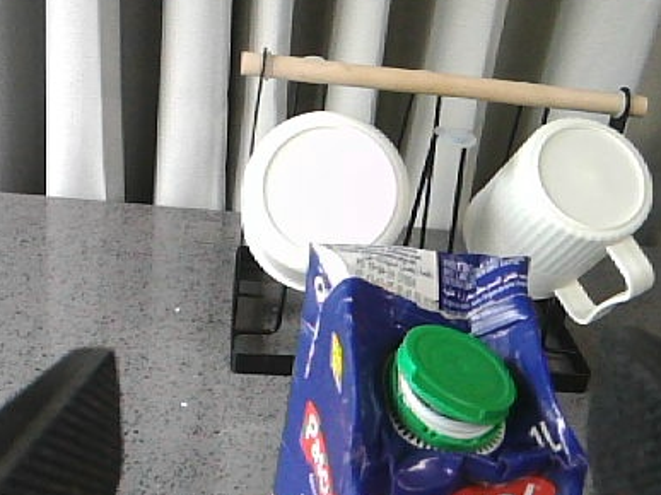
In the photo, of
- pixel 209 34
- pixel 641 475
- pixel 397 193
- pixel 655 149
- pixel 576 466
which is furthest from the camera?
pixel 655 149

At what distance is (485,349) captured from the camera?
217mm

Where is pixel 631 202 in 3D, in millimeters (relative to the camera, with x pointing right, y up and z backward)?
(162, 24, -448)

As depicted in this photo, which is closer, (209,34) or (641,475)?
(641,475)

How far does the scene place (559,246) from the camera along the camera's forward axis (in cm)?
45.2

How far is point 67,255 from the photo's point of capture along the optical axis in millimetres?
606

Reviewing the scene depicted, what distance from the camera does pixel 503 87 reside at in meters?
0.492

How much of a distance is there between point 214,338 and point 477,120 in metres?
0.283

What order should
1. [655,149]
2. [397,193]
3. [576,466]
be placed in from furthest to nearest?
[655,149], [397,193], [576,466]

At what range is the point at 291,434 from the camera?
10.41 inches

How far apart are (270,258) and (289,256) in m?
0.018

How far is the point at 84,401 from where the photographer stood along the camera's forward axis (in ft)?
0.343

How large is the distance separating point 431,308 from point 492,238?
0.883 ft

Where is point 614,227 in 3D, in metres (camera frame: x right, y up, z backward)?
(0.150, 0.010, -0.441)

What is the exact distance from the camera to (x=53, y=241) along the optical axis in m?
0.621

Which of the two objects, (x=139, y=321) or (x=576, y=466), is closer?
(x=576, y=466)

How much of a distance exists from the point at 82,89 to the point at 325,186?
0.297 m

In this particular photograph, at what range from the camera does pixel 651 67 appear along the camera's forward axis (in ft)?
2.247

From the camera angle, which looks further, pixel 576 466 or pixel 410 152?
pixel 410 152

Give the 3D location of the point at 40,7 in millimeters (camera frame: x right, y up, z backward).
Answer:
(-227, 188, -662)

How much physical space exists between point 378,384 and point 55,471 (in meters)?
0.118

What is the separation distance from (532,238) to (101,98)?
1.179 feet

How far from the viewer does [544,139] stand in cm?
45.4
